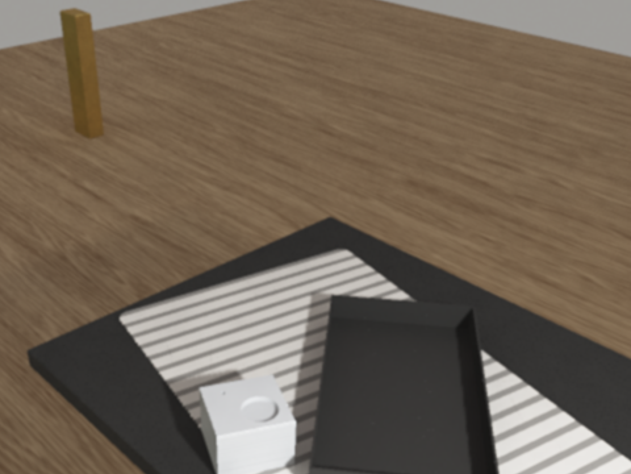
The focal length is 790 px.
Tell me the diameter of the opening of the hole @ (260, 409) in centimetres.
4

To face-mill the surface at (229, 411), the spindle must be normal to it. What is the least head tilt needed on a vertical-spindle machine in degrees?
0

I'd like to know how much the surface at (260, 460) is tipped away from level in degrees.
90

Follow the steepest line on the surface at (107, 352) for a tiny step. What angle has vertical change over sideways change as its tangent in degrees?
0

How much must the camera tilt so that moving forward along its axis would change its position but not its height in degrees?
29

